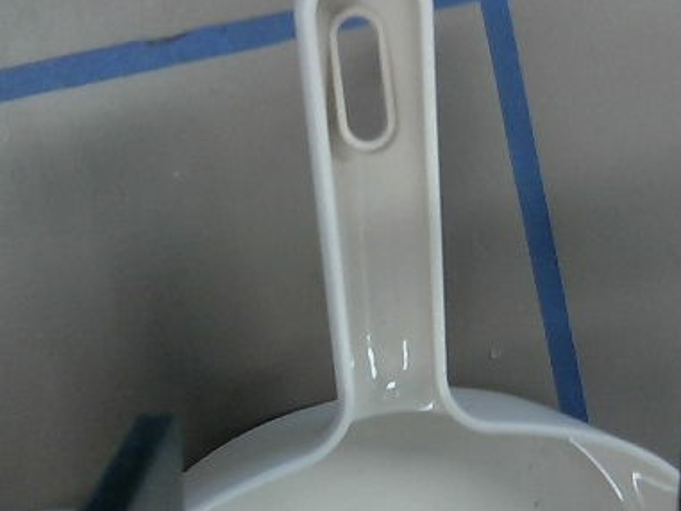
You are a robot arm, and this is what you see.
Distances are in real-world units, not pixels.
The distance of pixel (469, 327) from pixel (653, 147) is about 9.5 cm.
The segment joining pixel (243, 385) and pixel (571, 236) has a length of 12.8 cm.
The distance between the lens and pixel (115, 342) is 28.0 cm.
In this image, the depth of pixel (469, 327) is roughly 29.5 cm.
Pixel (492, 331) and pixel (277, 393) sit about 7.9 cm from each other.
